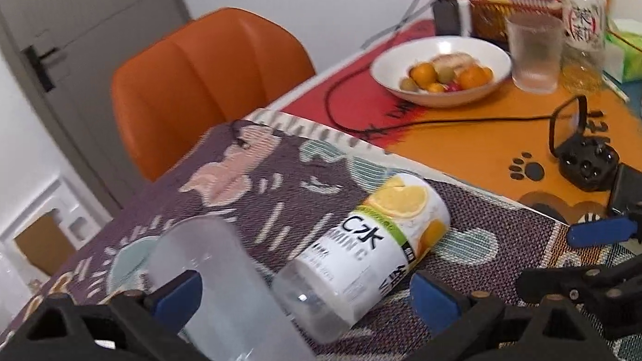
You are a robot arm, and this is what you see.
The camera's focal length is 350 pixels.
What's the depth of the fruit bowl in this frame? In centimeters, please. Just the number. 42.9
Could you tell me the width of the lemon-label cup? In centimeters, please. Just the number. 5.6
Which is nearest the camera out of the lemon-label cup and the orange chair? lemon-label cup
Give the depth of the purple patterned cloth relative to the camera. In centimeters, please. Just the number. 38.6
